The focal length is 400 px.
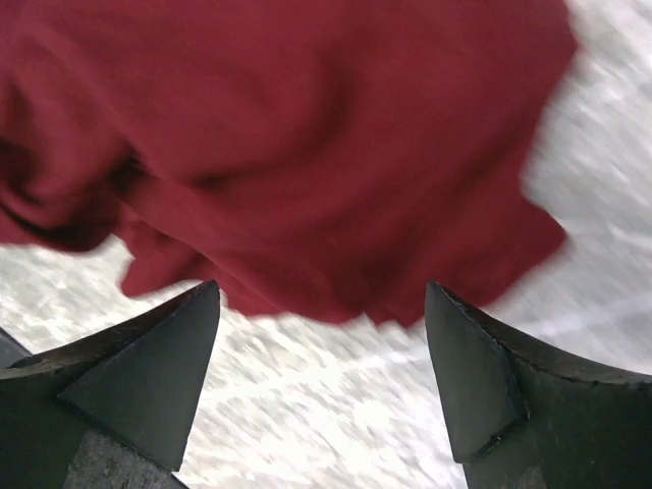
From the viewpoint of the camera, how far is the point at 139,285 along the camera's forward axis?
0.722ft

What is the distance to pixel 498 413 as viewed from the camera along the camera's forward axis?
81 millimetres

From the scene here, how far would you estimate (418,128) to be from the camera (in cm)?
12.6

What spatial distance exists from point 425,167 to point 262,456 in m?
0.269

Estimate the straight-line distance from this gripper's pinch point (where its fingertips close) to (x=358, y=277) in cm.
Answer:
3.1

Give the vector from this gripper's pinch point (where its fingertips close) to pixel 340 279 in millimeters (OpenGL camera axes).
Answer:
(8, 2, -26)

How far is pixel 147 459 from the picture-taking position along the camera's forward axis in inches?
3.69

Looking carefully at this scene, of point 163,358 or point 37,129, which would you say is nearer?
point 163,358

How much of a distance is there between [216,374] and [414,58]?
0.807ft

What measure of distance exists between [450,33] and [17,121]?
0.150 meters

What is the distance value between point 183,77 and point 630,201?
0.178 meters

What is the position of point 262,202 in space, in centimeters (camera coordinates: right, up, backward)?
(-2.5, 1.4, -14.0)

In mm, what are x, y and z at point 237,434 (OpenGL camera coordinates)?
(-73, -146, -303)

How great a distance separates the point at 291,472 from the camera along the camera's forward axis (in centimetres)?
30.2

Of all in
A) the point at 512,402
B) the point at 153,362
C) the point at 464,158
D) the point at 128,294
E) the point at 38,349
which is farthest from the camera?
the point at 38,349

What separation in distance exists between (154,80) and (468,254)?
0.130 metres

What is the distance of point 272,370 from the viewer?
26.5cm

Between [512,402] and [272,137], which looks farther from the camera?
[272,137]

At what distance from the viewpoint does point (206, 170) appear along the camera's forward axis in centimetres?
13.2

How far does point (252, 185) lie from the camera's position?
5.42 inches

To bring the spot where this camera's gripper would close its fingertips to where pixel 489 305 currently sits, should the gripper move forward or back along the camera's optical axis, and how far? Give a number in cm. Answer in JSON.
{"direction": "forward", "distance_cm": 2.9}

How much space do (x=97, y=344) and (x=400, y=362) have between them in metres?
0.177

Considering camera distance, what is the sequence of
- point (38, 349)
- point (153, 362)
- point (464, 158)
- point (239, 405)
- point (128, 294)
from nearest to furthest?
1. point (153, 362)
2. point (464, 158)
3. point (128, 294)
4. point (239, 405)
5. point (38, 349)

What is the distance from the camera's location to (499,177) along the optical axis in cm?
15.0

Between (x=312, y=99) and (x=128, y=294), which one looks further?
(x=128, y=294)

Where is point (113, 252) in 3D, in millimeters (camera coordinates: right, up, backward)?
(-146, -6, -262)

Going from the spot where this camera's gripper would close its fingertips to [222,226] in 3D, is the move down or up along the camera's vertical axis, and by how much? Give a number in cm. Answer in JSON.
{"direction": "up", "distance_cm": 2.4}
